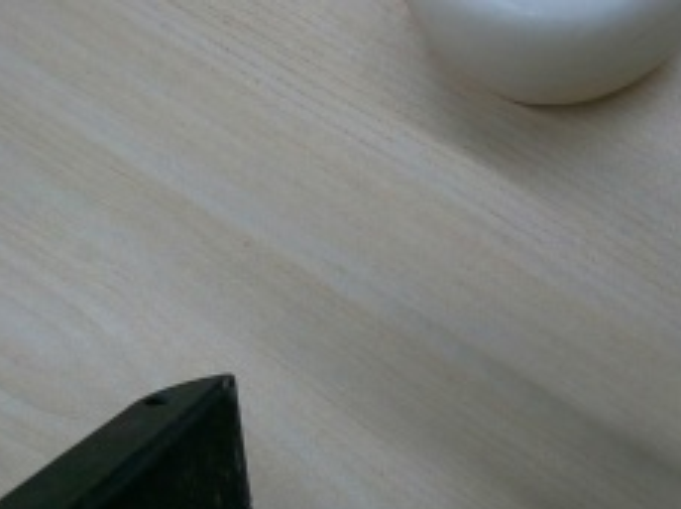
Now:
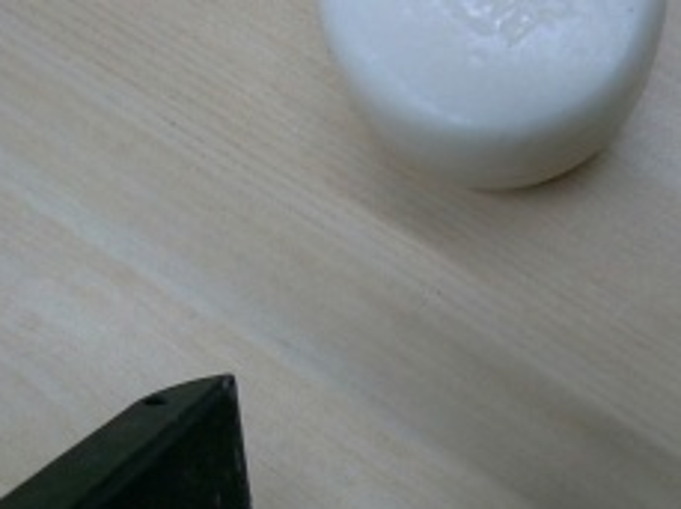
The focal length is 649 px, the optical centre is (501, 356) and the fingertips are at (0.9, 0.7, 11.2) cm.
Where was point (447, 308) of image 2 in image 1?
[508, 230]
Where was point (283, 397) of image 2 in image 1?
[340, 323]
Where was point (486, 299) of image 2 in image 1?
[547, 221]
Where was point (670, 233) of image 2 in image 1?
out of view
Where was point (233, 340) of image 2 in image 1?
[286, 267]
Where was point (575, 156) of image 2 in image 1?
[644, 60]
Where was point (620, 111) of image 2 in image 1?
out of view
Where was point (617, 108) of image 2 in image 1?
out of view
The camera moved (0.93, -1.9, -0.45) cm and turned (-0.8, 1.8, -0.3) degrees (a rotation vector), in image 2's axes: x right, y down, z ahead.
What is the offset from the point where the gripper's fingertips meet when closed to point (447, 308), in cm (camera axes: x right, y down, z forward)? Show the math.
In image 1: (508, 230)
Lens distortion: small
Corrected for the turn = (508, 230) rotated by (0.8, -1.8, 0.3) degrees = (488, 221)
Disparity in y = 221 − 308 = -87 px
Pixels from centre = 221 − 356 = -135 px
Depth = (focal length × move down − pixels from centre × move ahead) ÷ disparity = (649 × (-1.9) − (-135) × (-0.45)) ÷ (-87) = (-1233.1 − 60.75) ÷ (-87) = -1293.85 ÷ (-87) = 14.9 cm
Right of the camera = (x − centre x) × depth ÷ focal length = (447 − 501) × 14.9 ÷ 649 = -1.2 cm
Down from the camera = (y − centre y) × depth ÷ focal length = (308 − 356) × 14.9 ÷ 649 = -1.1 cm
Offset = (right, down, depth) − fingertips = (-1.2, -1.1, 14.9) − (0.9, 0.7, 11.2) = (-2.1, -1.8, 3.7) cm
Would the fingertips close on that exact spot? no
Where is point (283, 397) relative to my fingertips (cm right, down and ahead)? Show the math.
In image 1: (340, 323)
Lens distortion: small
Corrected for the turn = (340, 323) rotated by (0.8, -1.8, 0.3) degrees = (318, 313)
Disparity in y = 313 − 397 = -84 px
Pixels from centre = 313 − 356 = -43 px
Depth = (focal length × move down − pixels from centre × move ahead) ÷ disparity = (649 × (-1.9) − (-43) × (-0.45)) ÷ (-84) = (-1233.1 − 19.35) ÷ (-84) = -1252.45 ÷ (-84) = 14.9 cm
Right of the camera = (x − centre x) × depth ÷ focal length = (283 − 501) × 14.9 ÷ 649 = -5.0 cm
Down from the camera = (y − centre y) × depth ÷ focal length = (397 − 356) × 14.9 ÷ 649 = 0.9 cm
Offset = (right, down, depth) − fingertips = (-5.0, 0.9, 14.9) − (0.9, 0.7, 11.2) = (-5.9, 0.2, 3.7) cm
Would the fingertips close on that exact spot? no
